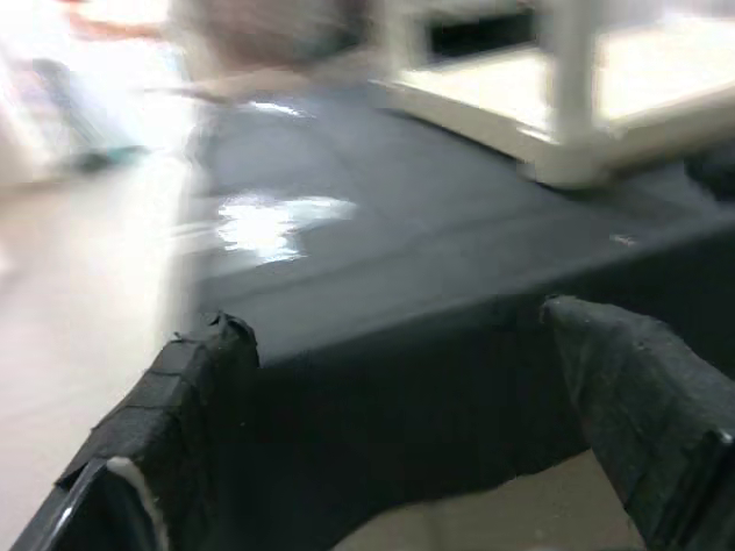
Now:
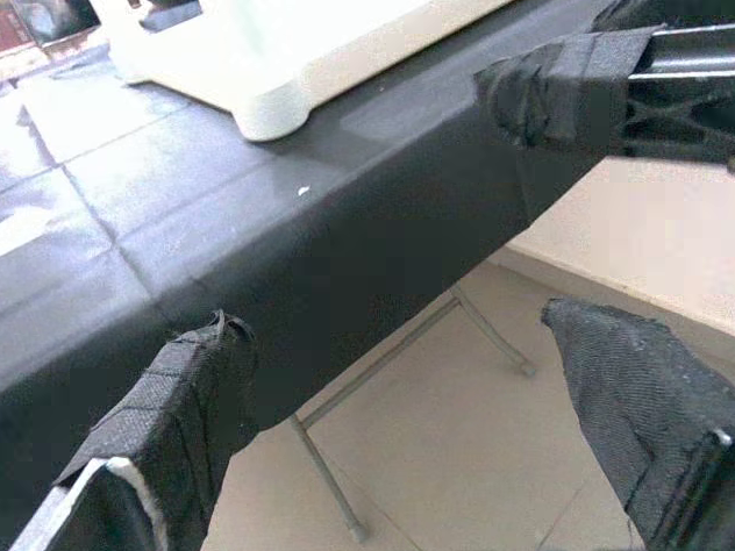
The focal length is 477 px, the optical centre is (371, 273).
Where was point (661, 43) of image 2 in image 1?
moved
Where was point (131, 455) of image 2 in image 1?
on the gripper
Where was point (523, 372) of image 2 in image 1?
hidden
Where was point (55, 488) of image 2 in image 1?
on the gripper
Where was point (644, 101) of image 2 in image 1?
moved
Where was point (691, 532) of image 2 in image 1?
on the gripper
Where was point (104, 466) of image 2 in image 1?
on the gripper
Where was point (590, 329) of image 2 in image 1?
on the gripper
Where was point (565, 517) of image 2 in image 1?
out of view
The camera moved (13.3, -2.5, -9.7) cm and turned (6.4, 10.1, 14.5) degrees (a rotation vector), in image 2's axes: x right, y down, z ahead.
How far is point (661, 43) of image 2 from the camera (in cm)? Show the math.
In image 1: it moved, so can't triangulate
Depth by eye ≈ 9.7 cm
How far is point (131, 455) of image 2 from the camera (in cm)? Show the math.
In image 1: it moves with the camera, so can't triangulate
Depth by eye ≈ 5.9 cm
